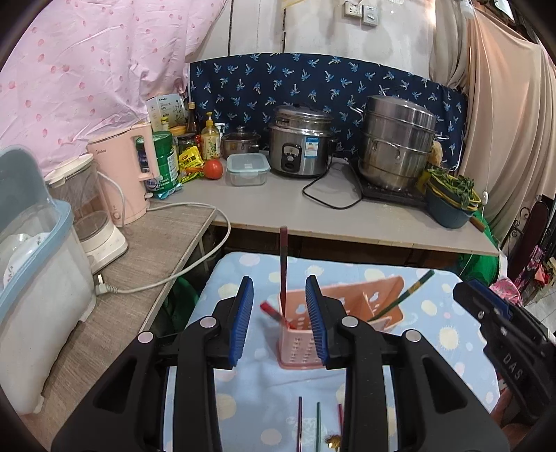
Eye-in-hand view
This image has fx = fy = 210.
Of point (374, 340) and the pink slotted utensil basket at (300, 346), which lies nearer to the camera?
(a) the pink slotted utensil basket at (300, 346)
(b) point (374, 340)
b

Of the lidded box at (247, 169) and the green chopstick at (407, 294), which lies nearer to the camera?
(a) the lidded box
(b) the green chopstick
b

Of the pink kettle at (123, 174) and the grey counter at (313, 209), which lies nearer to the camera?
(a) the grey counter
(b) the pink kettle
b

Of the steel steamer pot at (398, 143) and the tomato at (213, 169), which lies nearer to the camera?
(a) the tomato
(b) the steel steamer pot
b

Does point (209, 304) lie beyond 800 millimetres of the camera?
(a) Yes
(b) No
b

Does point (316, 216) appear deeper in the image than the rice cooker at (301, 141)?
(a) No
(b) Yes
a

